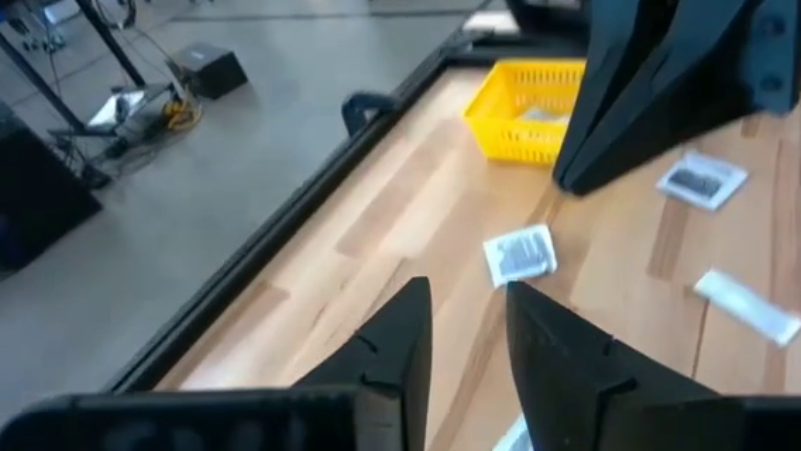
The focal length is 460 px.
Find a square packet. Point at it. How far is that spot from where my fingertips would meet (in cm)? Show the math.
Where the fingertips would meet: pixel (473, 299), depth ≈ 11.0 cm
Square packet: pixel (519, 255), depth ≈ 37.3 cm
Forward = object depth - fingertip depth = 37.3 - 11.0 = 26.3 cm
Right of the fingertips ≈ 6.2 cm
Down from the fingertips ≈ 1.0 cm
Straight-line distance = √(forward² + right² + down²) = √(26.3² + 6.2² + 1.0²) = 27.0 cm
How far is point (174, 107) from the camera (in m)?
2.841
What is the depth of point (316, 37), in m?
3.300
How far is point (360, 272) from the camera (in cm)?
40.2
